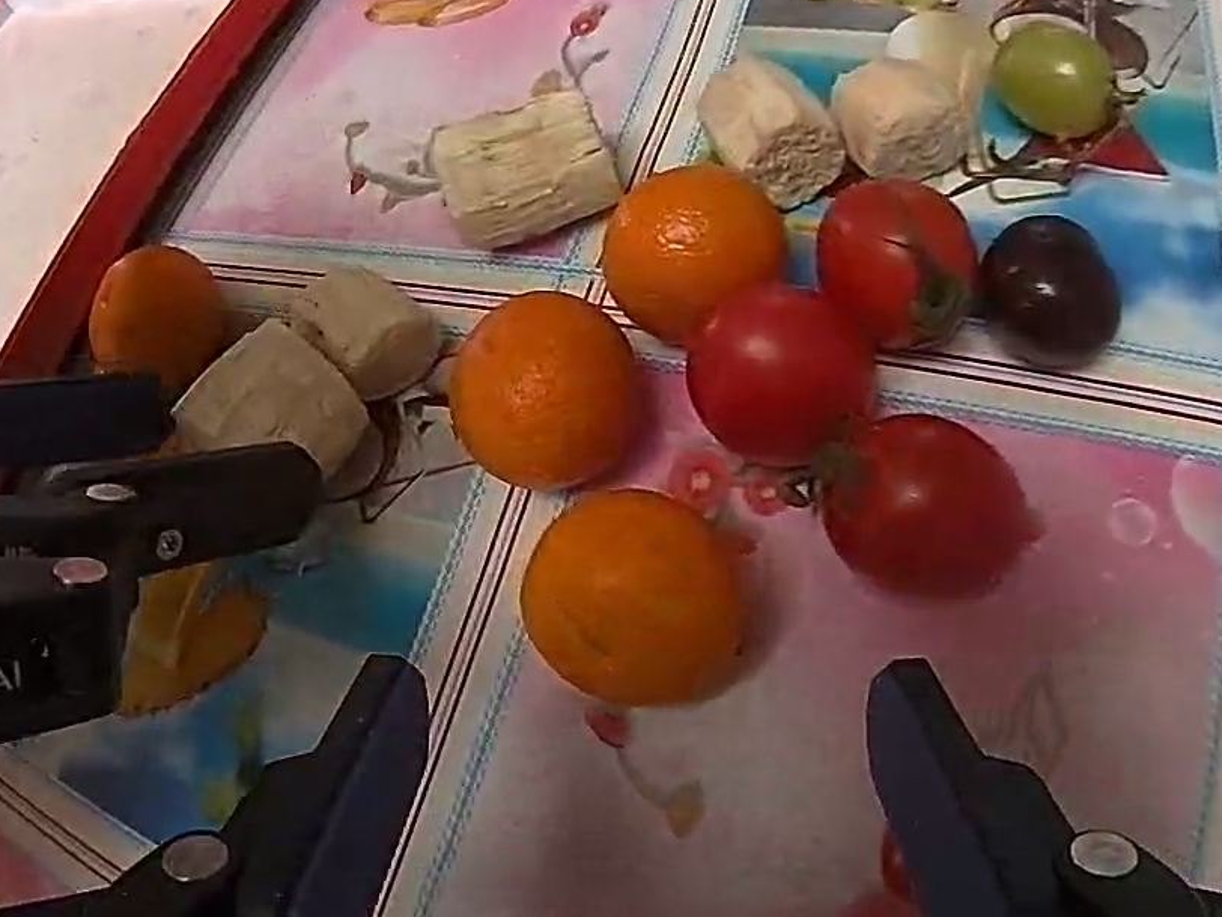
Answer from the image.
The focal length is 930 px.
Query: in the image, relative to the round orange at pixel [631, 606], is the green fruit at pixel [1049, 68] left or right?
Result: right
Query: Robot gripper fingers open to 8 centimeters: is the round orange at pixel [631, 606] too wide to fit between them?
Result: no
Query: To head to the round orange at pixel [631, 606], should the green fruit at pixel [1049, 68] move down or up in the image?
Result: down
